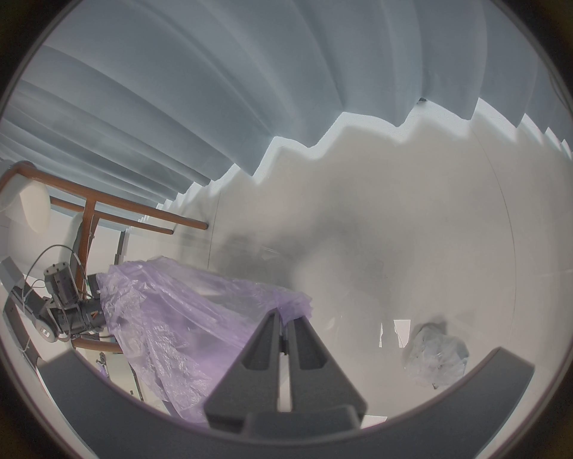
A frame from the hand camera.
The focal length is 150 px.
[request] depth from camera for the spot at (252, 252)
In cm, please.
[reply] 40.3 centimetres.
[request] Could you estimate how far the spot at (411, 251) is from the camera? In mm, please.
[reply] 226 millimetres.
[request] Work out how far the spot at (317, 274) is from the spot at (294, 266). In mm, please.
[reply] 56 millimetres.
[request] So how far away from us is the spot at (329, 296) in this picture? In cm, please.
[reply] 28.1 centimetres.
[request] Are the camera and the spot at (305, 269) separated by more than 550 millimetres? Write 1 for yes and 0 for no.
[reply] 0
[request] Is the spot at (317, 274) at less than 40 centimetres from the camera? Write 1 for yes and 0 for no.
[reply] 1
